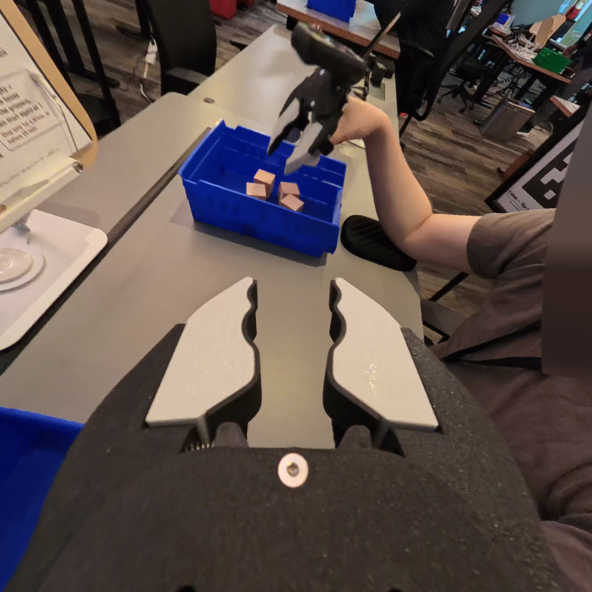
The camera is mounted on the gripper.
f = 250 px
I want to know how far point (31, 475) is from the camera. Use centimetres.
25.5

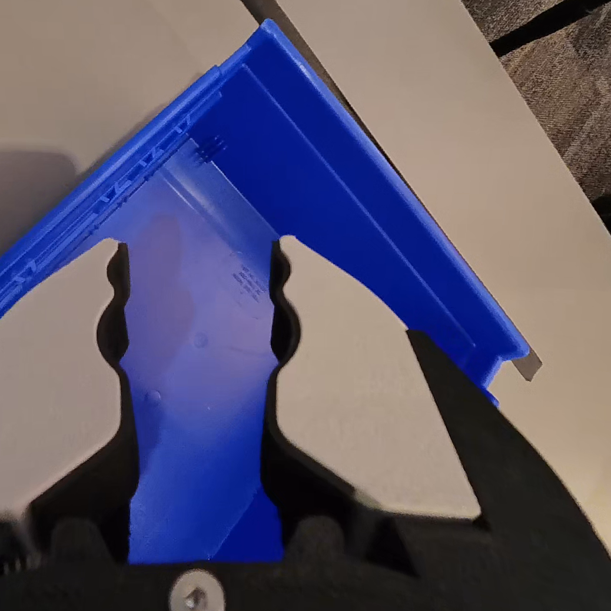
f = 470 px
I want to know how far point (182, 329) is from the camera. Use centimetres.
27.5

